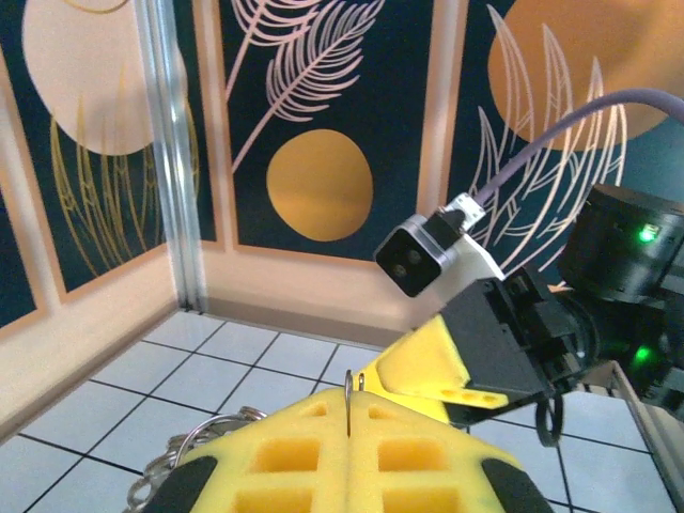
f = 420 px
I'd like the distance from the camera to the spot at pixel [639, 44]. Tell me briefly.
Answer:
Estimated at 0.488m.
I'd like the distance from the camera to the spot at pixel [264, 157]. Tell me briefly.
Answer:
Estimated at 0.679m.
I'd like the distance from the camera to the spot at pixel [430, 148]. Tell me briefly.
Answer:
Estimated at 0.602m.
I'd like the distance from the camera to the spot at pixel [432, 188]. Tell me briefly.
Answer:
Estimated at 0.623m.
I'd like the distance from the camera to the spot at pixel [168, 369]. Tell me briefly.
Answer:
Estimated at 0.598m.
I'd like the distance from the camera to the spot at pixel [398, 307]. Tell me briefly.
Answer:
Estimated at 0.710m.
What depth would a depth sensor at the camera report for the spot at pixel [76, 249]? Tell me briefly.
Answer:
Approximately 0.570m.
